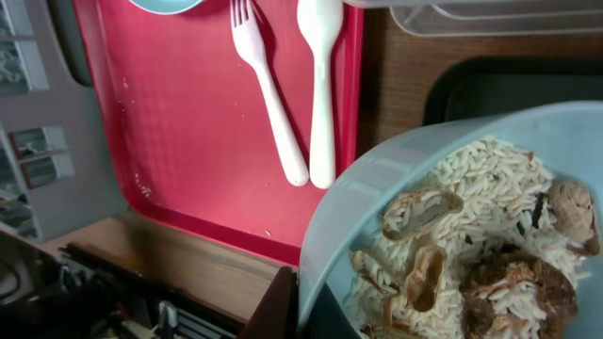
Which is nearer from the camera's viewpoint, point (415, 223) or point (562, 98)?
point (415, 223)

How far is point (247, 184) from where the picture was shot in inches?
11.58

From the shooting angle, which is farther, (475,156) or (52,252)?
(52,252)

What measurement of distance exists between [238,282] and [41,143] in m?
0.258

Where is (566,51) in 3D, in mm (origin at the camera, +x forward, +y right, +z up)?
(159, 141, 62)

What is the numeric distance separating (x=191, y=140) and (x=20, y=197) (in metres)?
0.194

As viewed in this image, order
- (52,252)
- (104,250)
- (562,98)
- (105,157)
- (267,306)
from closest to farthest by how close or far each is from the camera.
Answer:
(267,306)
(562,98)
(105,157)
(104,250)
(52,252)

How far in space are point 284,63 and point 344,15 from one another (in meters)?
0.057

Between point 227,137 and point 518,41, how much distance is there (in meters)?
0.228

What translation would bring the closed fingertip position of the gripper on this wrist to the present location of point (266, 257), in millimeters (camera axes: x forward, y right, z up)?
(201, -31, -52)

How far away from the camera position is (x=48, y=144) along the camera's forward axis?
1.062 ft

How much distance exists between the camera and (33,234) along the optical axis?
1.116 feet

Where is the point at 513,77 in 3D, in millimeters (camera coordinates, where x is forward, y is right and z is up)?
(173, 122, 52)

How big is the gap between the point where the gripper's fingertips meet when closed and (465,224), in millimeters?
68

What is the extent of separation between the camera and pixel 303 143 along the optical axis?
0.251 meters

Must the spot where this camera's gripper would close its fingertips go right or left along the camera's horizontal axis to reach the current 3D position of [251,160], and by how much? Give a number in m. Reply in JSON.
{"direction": "left", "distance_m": 0.044}

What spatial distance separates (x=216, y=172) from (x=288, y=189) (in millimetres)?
85

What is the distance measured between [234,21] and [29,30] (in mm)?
220

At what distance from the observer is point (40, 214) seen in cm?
32.6

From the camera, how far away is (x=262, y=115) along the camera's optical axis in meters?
0.261

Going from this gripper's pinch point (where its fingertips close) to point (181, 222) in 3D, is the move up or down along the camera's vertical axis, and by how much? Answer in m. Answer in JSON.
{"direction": "down", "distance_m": 0.028}

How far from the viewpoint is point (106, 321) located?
442 mm

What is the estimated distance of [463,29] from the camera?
0.177m

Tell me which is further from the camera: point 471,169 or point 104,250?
point 104,250

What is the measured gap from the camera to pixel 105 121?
0.352 meters

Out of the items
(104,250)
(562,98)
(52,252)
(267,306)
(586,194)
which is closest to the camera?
(267,306)

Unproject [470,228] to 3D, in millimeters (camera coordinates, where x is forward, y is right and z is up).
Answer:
(116, 66, -23)
